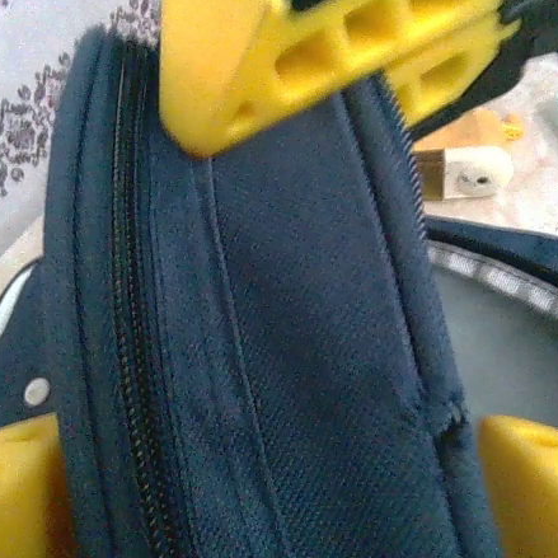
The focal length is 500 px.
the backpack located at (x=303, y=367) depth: 8.1 centimeters
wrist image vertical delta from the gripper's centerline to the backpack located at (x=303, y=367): up by 2.0 centimeters
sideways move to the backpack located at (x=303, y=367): right by 0.3 centimeters
